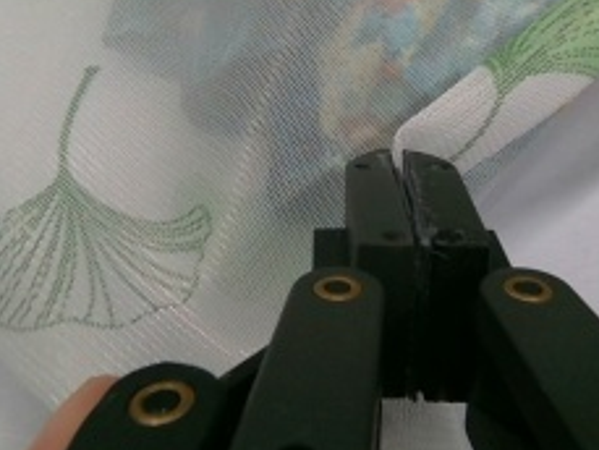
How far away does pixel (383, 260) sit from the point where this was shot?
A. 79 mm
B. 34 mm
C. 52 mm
A.

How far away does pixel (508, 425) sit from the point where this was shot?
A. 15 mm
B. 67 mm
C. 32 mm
B.

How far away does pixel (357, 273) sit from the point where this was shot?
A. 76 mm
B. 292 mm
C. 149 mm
A.

